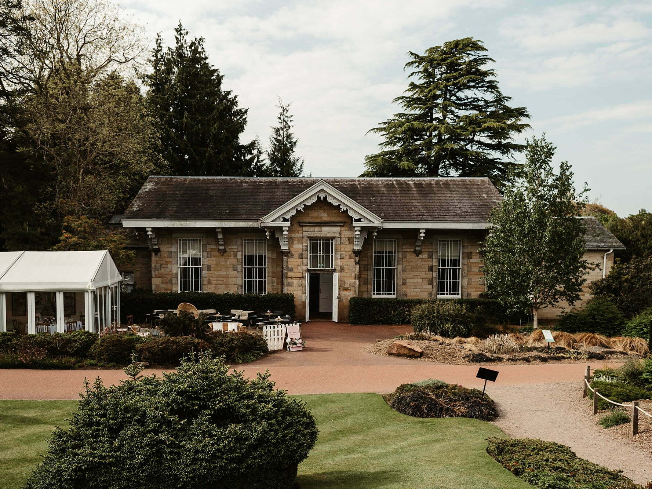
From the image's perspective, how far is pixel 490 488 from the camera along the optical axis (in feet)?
22.3

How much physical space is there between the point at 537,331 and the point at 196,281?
14604 mm

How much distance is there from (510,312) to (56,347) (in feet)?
55.0

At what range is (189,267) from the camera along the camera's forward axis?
24.2 meters

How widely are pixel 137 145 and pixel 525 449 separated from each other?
77.0 feet

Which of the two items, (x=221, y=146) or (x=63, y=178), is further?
(x=221, y=146)

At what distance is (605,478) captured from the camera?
7.04 meters

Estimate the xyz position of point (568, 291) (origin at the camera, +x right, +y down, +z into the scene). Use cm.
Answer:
(910, 178, 1986)

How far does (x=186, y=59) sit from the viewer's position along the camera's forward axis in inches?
1570

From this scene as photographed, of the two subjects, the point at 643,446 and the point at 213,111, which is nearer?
the point at 643,446

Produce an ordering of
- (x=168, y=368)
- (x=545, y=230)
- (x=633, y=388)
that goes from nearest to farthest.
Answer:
(x=633, y=388)
(x=168, y=368)
(x=545, y=230)

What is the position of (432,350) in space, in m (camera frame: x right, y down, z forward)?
(3.37, 3.35, 16.77)

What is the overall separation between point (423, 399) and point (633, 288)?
13743mm

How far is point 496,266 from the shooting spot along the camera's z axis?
19972mm

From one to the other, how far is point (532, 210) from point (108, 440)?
17.0m

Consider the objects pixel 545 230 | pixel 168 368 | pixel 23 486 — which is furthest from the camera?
pixel 545 230

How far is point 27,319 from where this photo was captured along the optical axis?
19.1m

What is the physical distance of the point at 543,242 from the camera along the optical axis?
19.0 metres

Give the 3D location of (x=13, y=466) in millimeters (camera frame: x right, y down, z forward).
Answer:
(-4617, 3276, 7780)

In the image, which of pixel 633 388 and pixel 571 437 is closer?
pixel 571 437

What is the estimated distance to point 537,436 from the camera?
31.3 feet

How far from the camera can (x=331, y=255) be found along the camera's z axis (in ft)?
77.0

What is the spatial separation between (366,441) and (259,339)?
25.9 feet
